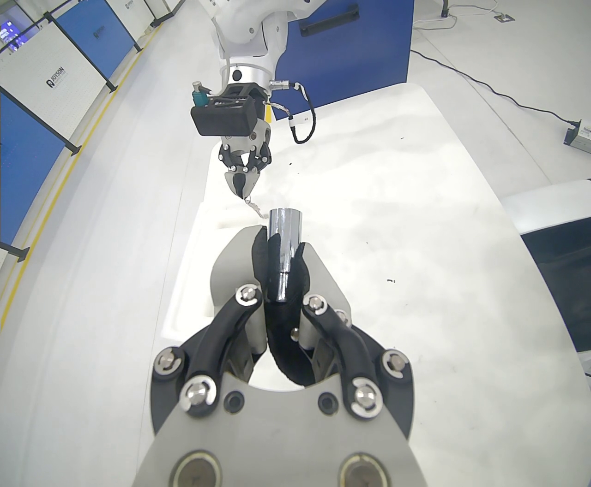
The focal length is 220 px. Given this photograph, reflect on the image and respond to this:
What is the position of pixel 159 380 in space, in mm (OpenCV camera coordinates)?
(-38, 41, 67)

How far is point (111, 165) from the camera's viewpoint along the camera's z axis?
214.7 cm

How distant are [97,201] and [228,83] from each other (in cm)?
228.1

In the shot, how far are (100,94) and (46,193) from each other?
1882mm

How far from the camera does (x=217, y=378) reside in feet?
0.21

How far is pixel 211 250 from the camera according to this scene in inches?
17.84

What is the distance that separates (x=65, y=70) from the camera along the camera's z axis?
254.5 cm

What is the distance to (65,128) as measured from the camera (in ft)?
8.37

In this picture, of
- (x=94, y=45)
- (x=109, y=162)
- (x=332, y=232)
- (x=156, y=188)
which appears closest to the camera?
(x=332, y=232)

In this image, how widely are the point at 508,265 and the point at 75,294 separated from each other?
218.4 cm

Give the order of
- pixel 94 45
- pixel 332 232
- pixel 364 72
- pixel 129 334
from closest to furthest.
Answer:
1. pixel 332 232
2. pixel 364 72
3. pixel 129 334
4. pixel 94 45

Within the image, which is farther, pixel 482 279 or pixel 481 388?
pixel 482 279

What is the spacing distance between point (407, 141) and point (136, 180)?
6.913 ft

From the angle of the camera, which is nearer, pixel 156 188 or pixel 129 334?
pixel 129 334

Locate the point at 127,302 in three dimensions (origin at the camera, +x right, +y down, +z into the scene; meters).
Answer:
(-0.945, 0.332, 1.310)

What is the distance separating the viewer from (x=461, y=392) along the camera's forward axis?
0.27 m

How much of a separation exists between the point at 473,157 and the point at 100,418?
230.7 cm

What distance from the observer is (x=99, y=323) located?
130.6 cm

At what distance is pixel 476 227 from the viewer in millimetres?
349

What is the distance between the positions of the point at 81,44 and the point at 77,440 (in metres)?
4.64

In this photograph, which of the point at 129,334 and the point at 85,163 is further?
the point at 85,163

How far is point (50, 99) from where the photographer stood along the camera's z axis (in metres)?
2.37

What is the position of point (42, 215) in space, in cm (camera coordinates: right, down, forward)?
(-256.9, -34.4, 218.5)
